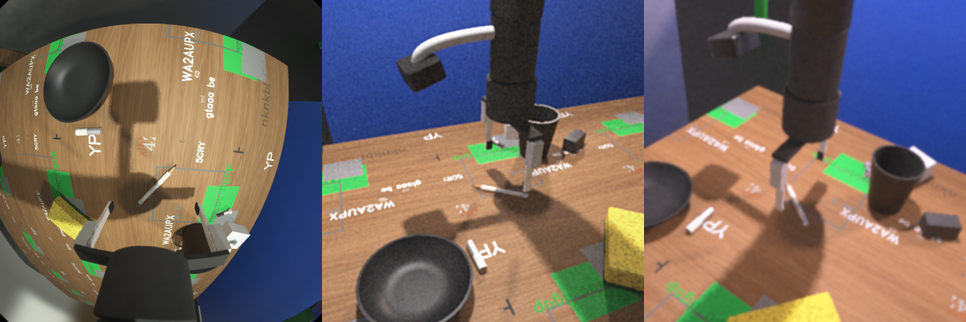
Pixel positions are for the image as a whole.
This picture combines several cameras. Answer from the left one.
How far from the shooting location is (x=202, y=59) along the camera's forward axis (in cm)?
15.5

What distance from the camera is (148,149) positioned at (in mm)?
198

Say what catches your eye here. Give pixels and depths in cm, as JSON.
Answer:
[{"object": "box", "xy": [235, 233], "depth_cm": 21.6}, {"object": "pencil", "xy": [156, 186], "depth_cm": 20.9}, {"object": "battery", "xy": [89, 131], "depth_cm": 17.9}, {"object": "bolt", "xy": [224, 212], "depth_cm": 22.9}, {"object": "cup", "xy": [195, 244], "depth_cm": 18.8}, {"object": "bowl", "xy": [77, 81], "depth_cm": 16.0}]

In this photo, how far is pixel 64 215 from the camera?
0.207 metres

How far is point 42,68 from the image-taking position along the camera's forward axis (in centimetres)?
14.7

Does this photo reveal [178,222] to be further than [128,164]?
Yes

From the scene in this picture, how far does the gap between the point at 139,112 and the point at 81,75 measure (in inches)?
4.46

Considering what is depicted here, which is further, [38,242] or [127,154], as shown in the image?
[38,242]

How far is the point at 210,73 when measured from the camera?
0.533ft

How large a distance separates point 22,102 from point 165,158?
12.79 inches

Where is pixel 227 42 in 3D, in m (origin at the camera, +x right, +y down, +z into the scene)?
(0.106, -0.188, 0.142)

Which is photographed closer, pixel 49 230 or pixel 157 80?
pixel 157 80

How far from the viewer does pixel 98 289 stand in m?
0.407

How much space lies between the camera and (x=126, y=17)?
0.304 metres

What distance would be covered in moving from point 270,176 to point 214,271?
0.342m

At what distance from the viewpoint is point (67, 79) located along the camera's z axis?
15.7 cm

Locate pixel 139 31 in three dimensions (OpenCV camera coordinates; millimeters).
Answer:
(-32, -195, 140)

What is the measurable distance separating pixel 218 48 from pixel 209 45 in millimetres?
15
